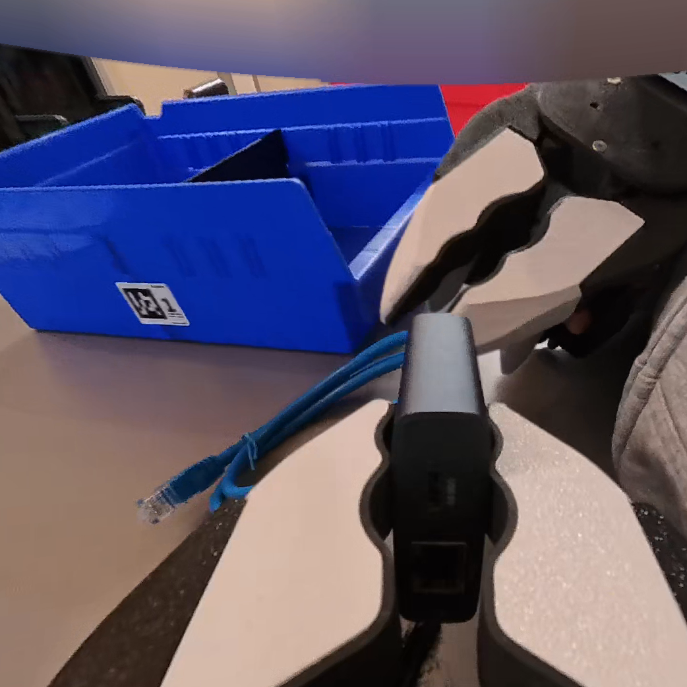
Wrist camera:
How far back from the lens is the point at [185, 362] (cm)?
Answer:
Somewhere near 36.1 centimeters.
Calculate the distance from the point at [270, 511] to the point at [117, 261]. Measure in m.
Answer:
That's roughly 0.296 meters.
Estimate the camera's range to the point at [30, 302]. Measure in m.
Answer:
About 0.422 meters.
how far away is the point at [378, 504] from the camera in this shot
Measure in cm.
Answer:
About 9.7 centimeters.
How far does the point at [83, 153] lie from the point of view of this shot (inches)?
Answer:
Approximately 19.6 inches.
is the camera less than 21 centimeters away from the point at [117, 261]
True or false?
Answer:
false
